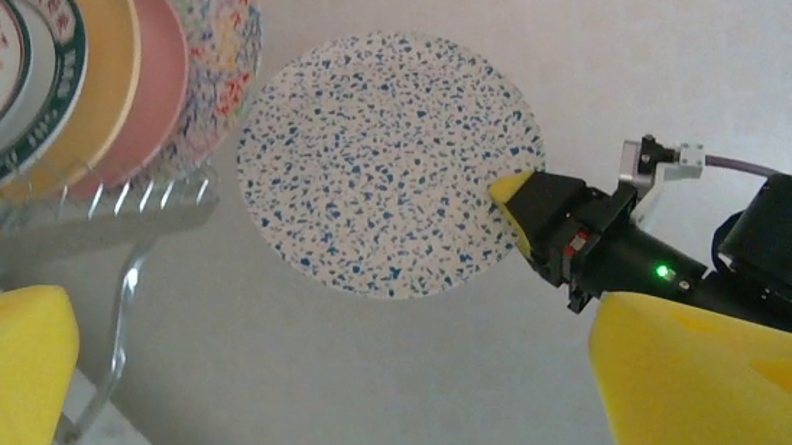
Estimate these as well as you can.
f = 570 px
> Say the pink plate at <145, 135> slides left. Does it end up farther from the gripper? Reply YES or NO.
YES.
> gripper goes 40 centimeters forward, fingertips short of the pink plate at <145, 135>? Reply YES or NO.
NO.
